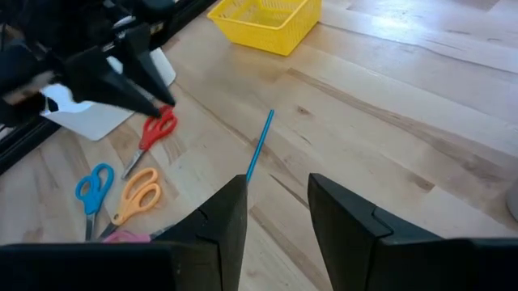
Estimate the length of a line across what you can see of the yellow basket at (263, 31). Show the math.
Actual size ≈ 14.6 cm
Edge pixels: (219, 27), (311, 27)
Size in pixels = 311 − 219 = 92 px
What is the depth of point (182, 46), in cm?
50.3
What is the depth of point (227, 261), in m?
0.070
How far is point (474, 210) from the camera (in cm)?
20.4
